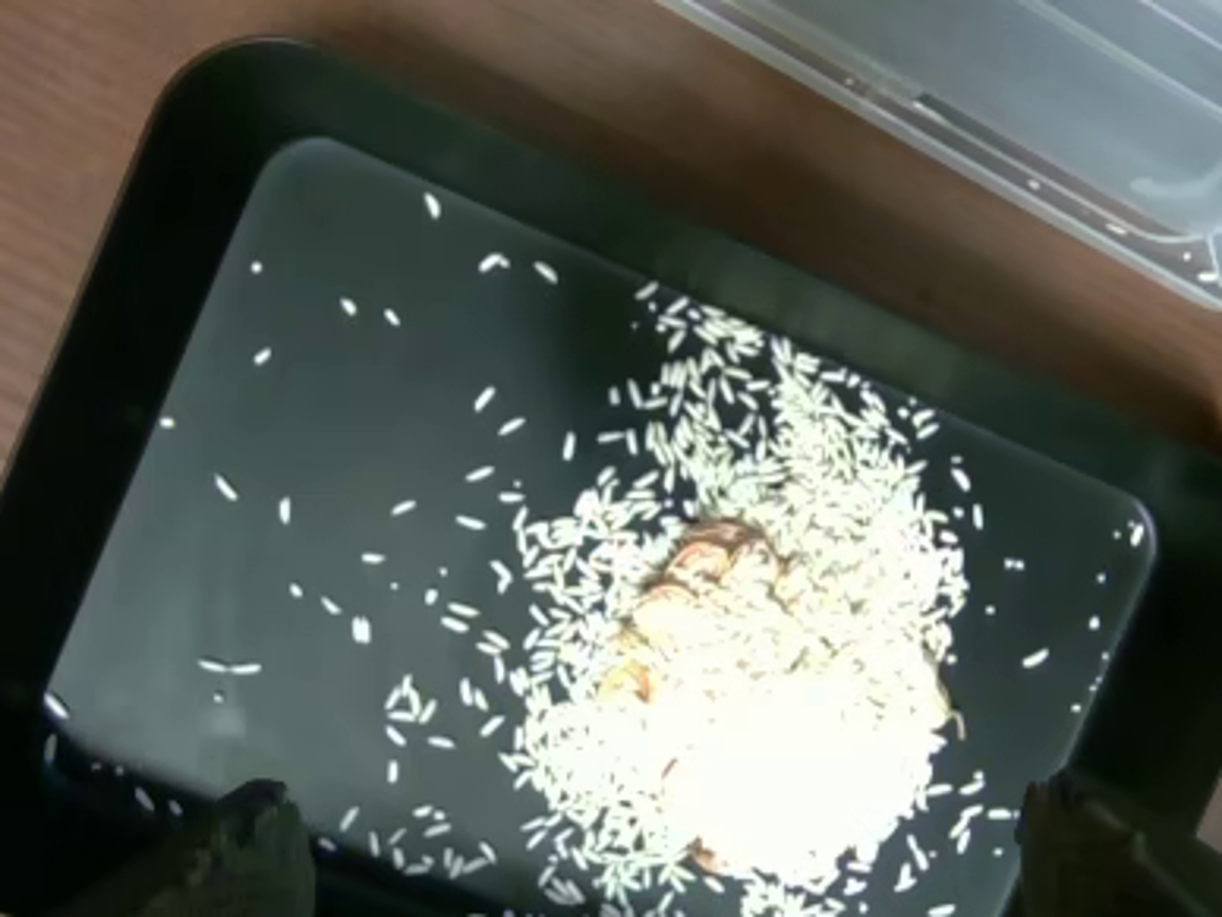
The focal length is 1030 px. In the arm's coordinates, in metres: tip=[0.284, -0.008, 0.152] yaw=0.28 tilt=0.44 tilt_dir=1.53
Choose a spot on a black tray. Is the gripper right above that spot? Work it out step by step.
Black tray: at (294, 155)
Spot straight below the gripper: (559, 578)
Gap right in the picture ≈ -0.063 m
Gap up in the picture ≈ 0.100 m
Picture right, in the arm's axes = (cos(yaw), sin(yaw)) = (cos(0.28), sin(0.28)) = (0.961, 0.276)
Picture up, in the arm's axes = (-sin(yaw), cos(yaw)) = (-0.276, 0.961)
Move = gap right · picture right + gap up · picture up = -0.063 · (0.961, 0.276) + 0.100 · (-0.276, 0.961) = (-0.088, 0.079) m
Goal = tip + move = (0.284, -0.008) + (-0.088, 0.079) = (0.196, 0.071) m
Distance to move = √((-0.088)² + 0.079²) = 0.118 m
Lined up (within 0.02 m)? 0.118 ≥ 0.02, so no
